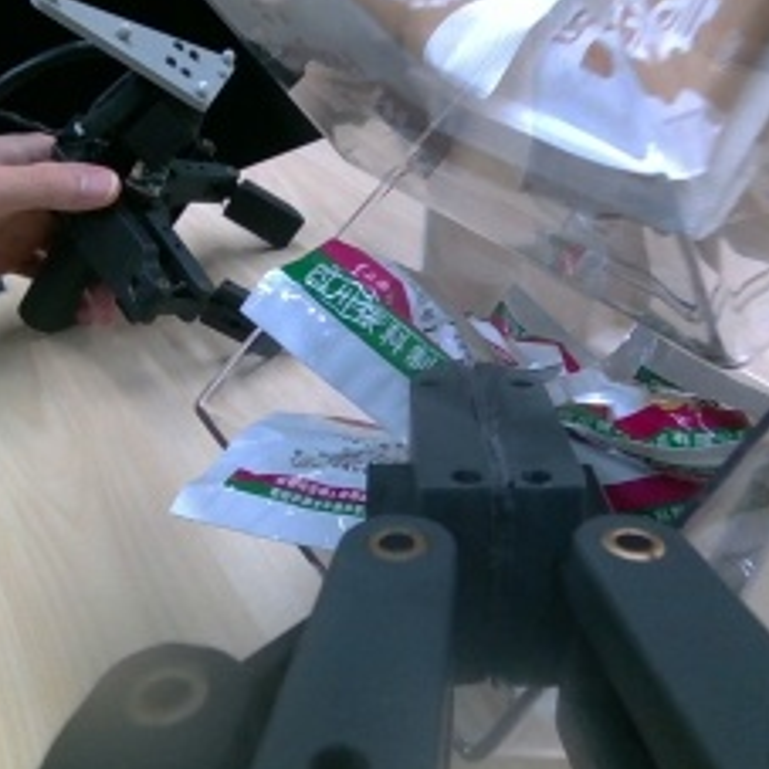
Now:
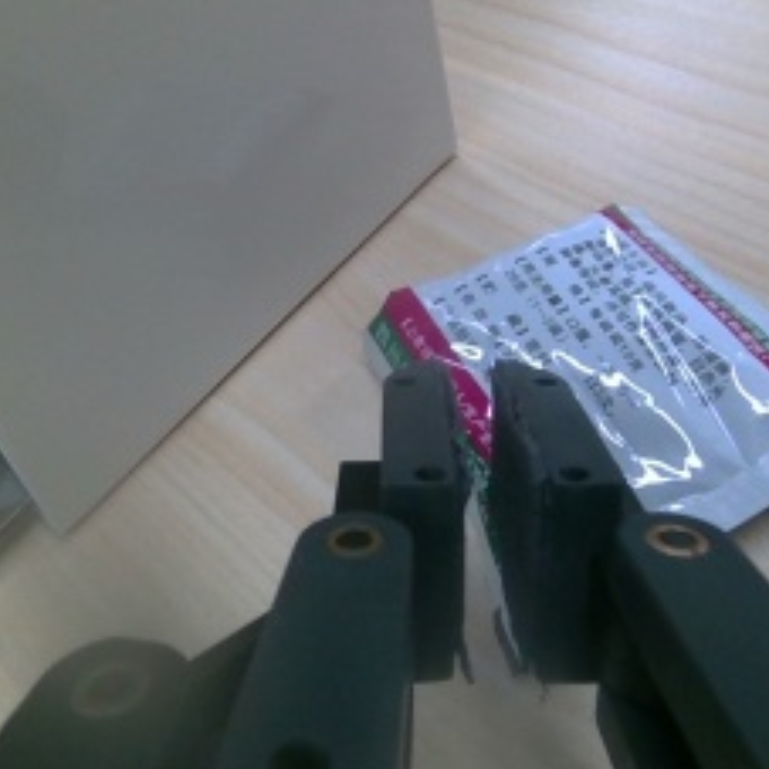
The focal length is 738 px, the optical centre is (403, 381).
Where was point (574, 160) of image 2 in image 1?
out of view
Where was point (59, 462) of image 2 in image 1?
hidden
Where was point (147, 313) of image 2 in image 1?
out of view
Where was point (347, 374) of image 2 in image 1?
out of view
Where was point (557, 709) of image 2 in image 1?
out of view
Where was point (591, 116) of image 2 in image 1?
out of view
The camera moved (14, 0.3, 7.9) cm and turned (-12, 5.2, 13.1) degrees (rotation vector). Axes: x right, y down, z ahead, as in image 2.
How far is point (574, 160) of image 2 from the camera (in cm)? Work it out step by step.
Match in image 1: out of view, so can't triangulate
Depth by eye ≈ 17.5 cm
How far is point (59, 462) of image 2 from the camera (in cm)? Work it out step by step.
Match in image 1: hidden, so can't triangulate
Depth by eye ≈ 13.4 cm
